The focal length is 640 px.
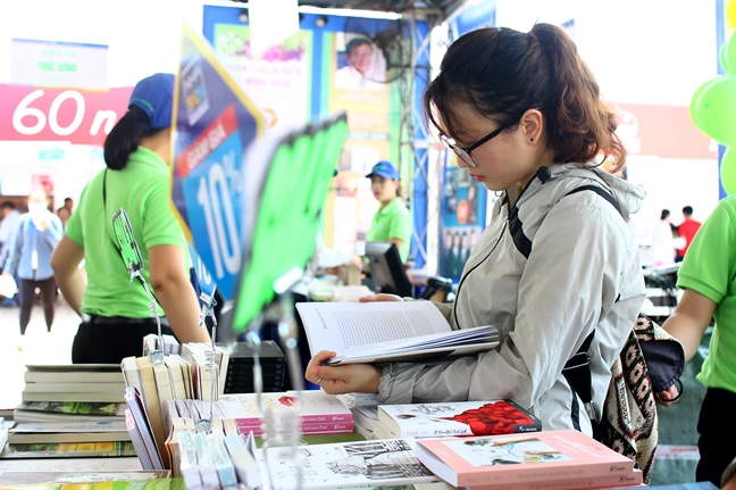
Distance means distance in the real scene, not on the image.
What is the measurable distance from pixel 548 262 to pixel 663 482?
2043 mm

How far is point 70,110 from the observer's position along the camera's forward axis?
16.4 feet

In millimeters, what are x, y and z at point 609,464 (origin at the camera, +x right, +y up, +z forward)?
(296, -269, 779)

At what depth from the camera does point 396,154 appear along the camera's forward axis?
6.59m

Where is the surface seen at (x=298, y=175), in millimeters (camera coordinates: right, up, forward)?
(-55, 54, 498)

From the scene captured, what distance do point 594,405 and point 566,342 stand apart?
7.0 inches

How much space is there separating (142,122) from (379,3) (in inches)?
197

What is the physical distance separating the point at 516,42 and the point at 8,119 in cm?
478

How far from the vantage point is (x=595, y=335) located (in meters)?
1.09

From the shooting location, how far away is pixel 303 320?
3.85ft

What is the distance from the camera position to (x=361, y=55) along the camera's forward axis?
21.3 ft

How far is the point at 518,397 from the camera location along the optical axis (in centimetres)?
104

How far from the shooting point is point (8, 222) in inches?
194

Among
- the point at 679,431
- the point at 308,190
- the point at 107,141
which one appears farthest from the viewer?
the point at 679,431

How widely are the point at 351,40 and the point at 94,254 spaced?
4965mm

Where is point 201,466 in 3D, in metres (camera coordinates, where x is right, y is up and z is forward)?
(-0.17, -0.23, 0.66)

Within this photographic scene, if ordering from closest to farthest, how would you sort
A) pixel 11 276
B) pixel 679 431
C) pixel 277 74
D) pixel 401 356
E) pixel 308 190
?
pixel 308 190, pixel 401 356, pixel 679 431, pixel 11 276, pixel 277 74

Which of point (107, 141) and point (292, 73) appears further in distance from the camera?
point (292, 73)

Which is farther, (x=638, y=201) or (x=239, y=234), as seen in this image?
(x=638, y=201)

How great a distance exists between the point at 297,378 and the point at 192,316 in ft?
4.07

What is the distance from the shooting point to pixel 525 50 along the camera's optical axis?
113 cm

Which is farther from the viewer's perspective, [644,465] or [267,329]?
[267,329]

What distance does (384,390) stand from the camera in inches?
42.8
